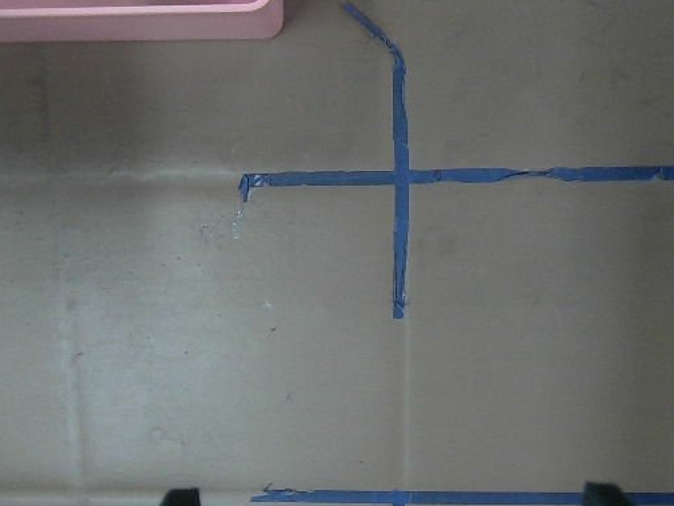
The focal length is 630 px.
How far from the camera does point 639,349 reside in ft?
1.475

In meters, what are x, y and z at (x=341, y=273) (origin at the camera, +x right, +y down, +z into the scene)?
(0.003, 0.015, 0.455)

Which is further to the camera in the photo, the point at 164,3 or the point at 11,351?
the point at 11,351

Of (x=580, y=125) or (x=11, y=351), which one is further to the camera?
(x=11, y=351)

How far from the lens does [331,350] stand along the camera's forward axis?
461 millimetres

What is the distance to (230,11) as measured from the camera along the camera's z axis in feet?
1.110

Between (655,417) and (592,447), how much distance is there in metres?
0.051

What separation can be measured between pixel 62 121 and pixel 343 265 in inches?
8.92

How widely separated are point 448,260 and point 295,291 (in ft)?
0.372

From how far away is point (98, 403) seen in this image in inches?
18.68

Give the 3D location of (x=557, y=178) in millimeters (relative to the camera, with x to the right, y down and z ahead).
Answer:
(155, -52, 440)

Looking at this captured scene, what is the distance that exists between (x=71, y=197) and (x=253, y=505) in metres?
0.269

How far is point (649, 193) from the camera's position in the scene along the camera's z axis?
1.437 ft

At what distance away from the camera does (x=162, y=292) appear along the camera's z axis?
0.463 meters

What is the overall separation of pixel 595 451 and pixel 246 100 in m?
0.361

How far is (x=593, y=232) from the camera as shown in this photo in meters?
0.443

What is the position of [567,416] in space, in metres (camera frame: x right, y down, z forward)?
(0.170, 0.121, 0.457)

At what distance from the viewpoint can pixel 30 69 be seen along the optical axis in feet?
1.480

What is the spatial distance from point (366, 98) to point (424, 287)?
0.458 feet

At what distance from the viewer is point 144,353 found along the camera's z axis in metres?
0.468
